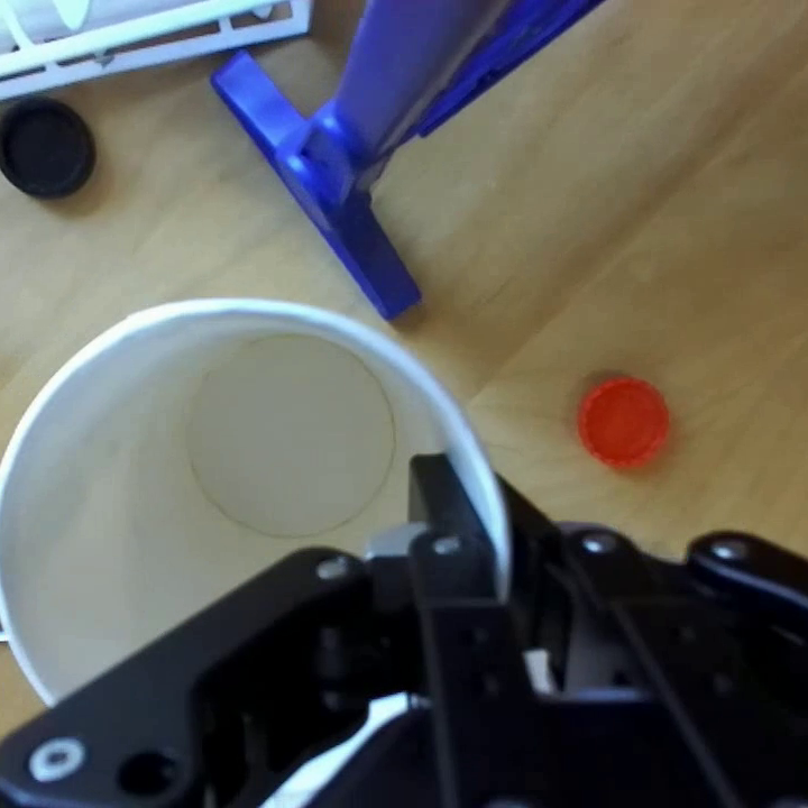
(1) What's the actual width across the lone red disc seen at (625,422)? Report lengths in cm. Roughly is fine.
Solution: 4 centimeters.
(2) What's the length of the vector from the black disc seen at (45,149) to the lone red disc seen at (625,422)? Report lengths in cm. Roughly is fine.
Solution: 22 centimeters.
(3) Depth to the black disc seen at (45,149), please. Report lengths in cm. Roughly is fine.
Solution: 27 centimeters.
